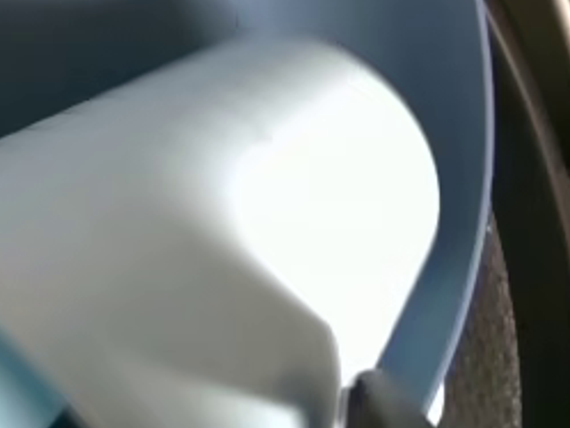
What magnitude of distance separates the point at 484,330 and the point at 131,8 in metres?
0.136

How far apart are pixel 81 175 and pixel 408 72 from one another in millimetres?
92

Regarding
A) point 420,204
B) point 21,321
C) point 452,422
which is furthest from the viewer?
point 452,422

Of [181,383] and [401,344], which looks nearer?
[181,383]

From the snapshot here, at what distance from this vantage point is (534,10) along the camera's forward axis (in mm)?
211

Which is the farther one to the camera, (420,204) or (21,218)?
(420,204)

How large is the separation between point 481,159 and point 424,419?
0.084m

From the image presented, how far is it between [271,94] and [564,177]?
5.17 inches

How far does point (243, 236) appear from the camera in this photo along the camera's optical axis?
3.83 inches

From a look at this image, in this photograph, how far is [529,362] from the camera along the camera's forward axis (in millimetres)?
230

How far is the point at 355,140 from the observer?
0.128m

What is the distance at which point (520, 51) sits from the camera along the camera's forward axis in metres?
0.216

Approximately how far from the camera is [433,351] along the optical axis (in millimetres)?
145

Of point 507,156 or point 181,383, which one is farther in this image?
point 507,156

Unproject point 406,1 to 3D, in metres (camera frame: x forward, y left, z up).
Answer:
(0.163, -0.027, 0.047)

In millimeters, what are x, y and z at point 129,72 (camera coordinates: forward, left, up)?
(158, 34, 31)

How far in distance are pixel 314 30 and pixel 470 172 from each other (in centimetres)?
4.9

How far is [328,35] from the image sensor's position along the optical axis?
0.560ft

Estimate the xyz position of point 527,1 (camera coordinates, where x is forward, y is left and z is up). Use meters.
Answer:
(0.211, -0.069, 0.061)

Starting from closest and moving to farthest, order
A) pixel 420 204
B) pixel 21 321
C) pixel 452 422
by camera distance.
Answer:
pixel 21 321 → pixel 420 204 → pixel 452 422

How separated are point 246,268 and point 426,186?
57 mm

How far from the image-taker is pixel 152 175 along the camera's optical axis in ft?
0.317

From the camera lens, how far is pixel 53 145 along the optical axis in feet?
0.326
